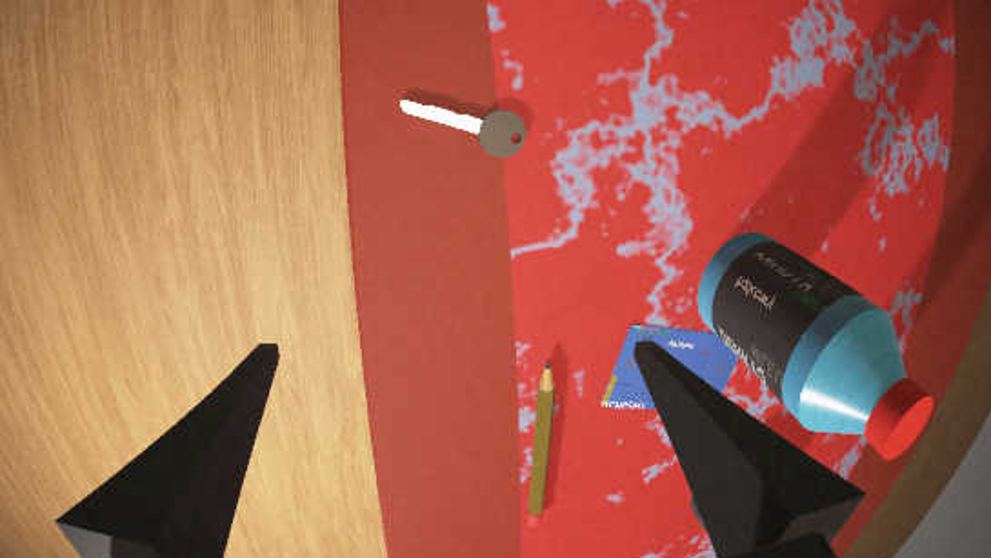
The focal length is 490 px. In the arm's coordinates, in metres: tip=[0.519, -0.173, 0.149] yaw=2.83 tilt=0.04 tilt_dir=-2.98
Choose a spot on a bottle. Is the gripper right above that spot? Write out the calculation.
Bottle: at (813, 342)
Spot straight below the gripper: (439, 239)
Offset right in the image ~ 0.141 m
Offset up in the image ~ -0.010 m
Image right, in the arm's axes = (cos(yaw), sin(yaw)) = (cos(2.83), sin(2.83)) = (-0.952, 0.307)
Image up, in the arm's axes = (-sin(yaw), cos(yaw)) = (-0.307, -0.952)
Move = offset right * image right + offset up * image up = 0.141 * (-0.952, 0.307) + (-0.010) * (-0.307, -0.952) = (-0.131, 0.053) m
Goal = tip + move = (0.519, -0.173) + (-0.131, 0.053) = (0.388, -0.120) m
Length of the move = sqrt((-0.131)**2 + 0.053**2) = 0.141 m
Lined up (within 0.02 m)? 0.141 >= 0.02, so no
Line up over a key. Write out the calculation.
Key: at (486, 128)
Spot straight below the gripper: (439, 239)
Offset right in the image ~ 0.018 m
Offset up in the image ~ 0.049 m
Image right, in the arm's axes = (cos(yaw), sin(yaw)) = (cos(2.83), sin(2.83)) = (-0.952, 0.307)
Image up, in the arm's axes = (-sin(yaw), cos(yaw)) = (-0.307, -0.952)
Move = offset right * image right + offset up * image up = 0.018 * (-0.952, 0.307) + 0.049 * (-0.307, -0.952) = (-0.032, -0.041) m
Goal = tip + move = (0.519, -0.173) + (-0.032, -0.041) = (0.487, -0.214) m
Length of the move = sqrt((-0.032)**2 + (-0.041)**2) = 0.052 m
Lined up before the move (within 0.02 m)? 0.052 >= 0.02, so no
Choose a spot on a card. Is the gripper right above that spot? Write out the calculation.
Card: at (679, 344)
Spot straight below the gripper: (439, 239)
Offset right in the image ~ 0.134 m
Offset up in the image ~ -0.060 m
Image right, in the arm's axes = (cos(yaw), sin(yaw)) = (cos(2.83), sin(2.83)) = (-0.952, 0.307)
Image up, in the arm's axes = (-sin(yaw), cos(yaw)) = (-0.307, -0.952)
Move = offset right * image right + offset up * image up = 0.134 * (-0.952, 0.307) + (-0.060) * (-0.307, -0.952) = (-0.109, 0.098) m
Goal = tip + move = (0.519, -0.173) + (-0.109, 0.098) = (0.410, -0.075) m
Length of the move = sqrt((-0.109)**2 + 0.098**2) = 0.147 m
Lined up (within 0.02 m)? 0.147 >= 0.02, so no
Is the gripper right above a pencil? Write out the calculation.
Pencil: at (540, 446)
Spot straight below the gripper: (439, 239)
Offset right in the image ~ 0.058 m
Offset up in the image ~ -0.118 m
Image right, in the arm's axes = (cos(yaw), sin(yaw)) = (cos(2.83), sin(2.83)) = (-0.952, 0.307)
Image up, in the arm's axes = (-sin(yaw), cos(yaw)) = (-0.307, -0.952)
Move = offset right * image right + offset up * image up = 0.058 * (-0.952, 0.307) + (-0.118) * (-0.307, -0.952) = (-0.019, 0.130) m
Goal = tip + move = (0.519, -0.173) + (-0.019, 0.130) = (0.500, -0.043) m
Length of the move = sqrt((-0.019)**2 + 0.130**2) = 0.131 m
Lined up (within 0.02 m)? 0.131 >= 0.02, so no
